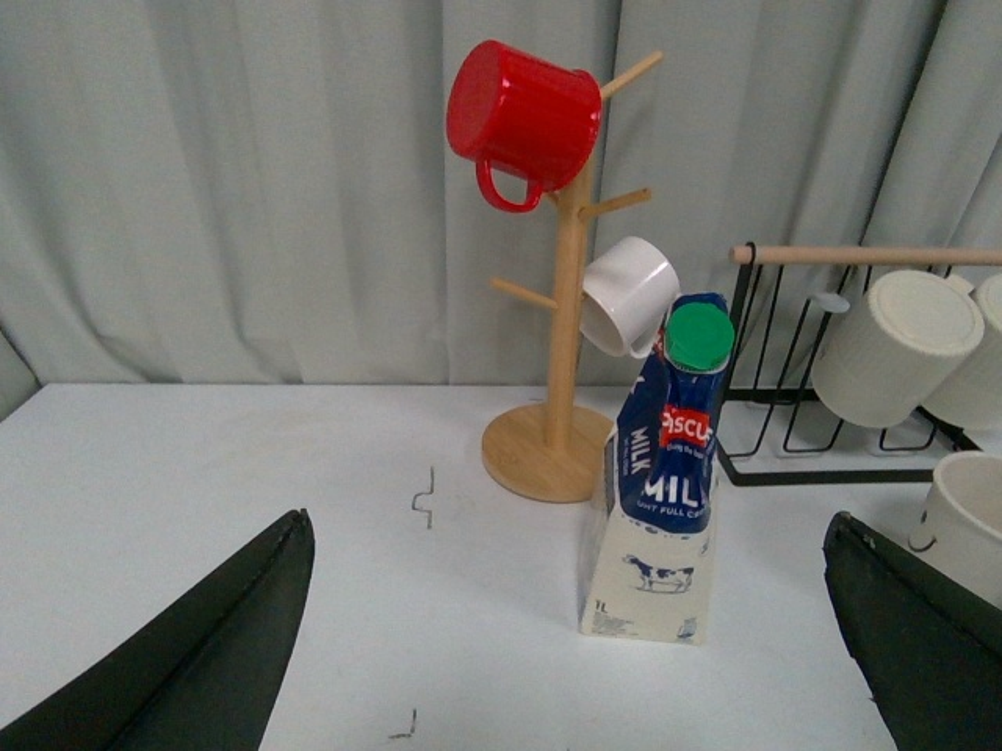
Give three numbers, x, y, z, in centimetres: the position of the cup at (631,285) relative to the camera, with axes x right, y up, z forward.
9.4, 7.1, 44.7
